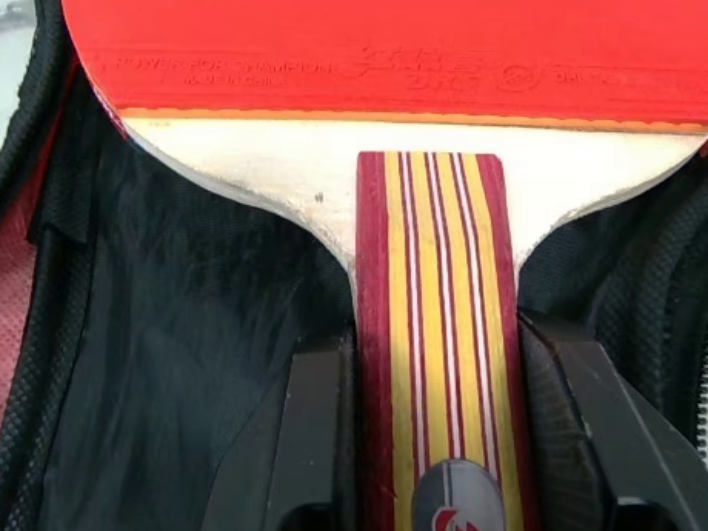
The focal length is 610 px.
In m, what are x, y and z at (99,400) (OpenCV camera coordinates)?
(-0.051, 0.027, 0.123)

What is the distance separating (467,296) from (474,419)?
0.018m

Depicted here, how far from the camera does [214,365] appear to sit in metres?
0.124

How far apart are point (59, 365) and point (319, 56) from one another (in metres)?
0.081

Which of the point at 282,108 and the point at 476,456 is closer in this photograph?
the point at 476,456

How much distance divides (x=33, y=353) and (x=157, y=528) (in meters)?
0.044

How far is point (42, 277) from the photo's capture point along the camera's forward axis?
130 millimetres

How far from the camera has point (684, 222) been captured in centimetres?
12.5

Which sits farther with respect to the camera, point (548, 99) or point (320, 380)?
point (548, 99)

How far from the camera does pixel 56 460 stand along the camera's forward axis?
11.8 cm

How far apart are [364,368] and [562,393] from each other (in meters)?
0.027

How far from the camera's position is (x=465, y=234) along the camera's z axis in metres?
0.094

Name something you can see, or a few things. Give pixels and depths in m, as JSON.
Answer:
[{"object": "striped wooden handle", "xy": [433, 263], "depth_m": 0.091}]

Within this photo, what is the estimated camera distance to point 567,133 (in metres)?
0.110

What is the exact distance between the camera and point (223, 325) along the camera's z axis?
127mm

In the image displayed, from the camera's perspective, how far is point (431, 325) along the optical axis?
0.085 m

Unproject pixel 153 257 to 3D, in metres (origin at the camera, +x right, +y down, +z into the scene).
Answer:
(-0.043, -0.002, 0.134)

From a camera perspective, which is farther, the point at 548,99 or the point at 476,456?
the point at 548,99
